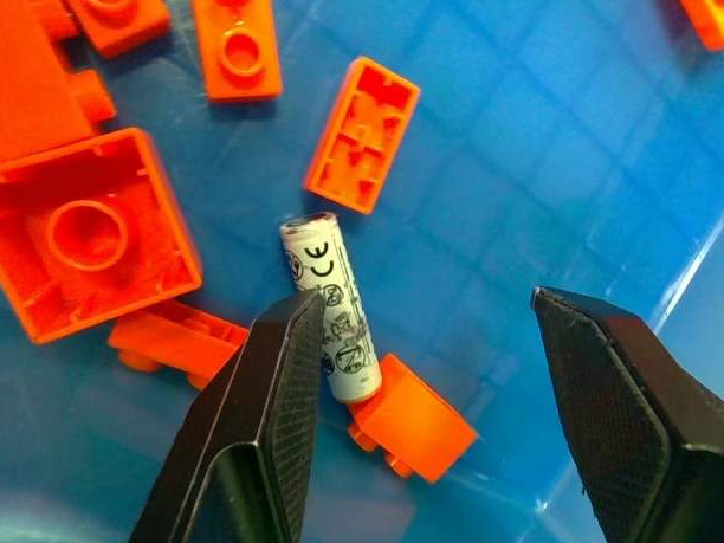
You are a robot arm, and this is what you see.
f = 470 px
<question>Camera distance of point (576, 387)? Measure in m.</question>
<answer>0.085 metres</answer>
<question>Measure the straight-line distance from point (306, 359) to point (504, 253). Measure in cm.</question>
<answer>8.4 centimetres</answer>
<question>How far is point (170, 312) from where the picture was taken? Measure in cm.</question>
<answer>10.8 centimetres</answer>
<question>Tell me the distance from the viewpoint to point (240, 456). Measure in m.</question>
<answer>0.061 metres</answer>
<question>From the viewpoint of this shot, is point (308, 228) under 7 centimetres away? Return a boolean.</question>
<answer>false</answer>
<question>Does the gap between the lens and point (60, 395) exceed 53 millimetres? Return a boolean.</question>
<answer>true</answer>
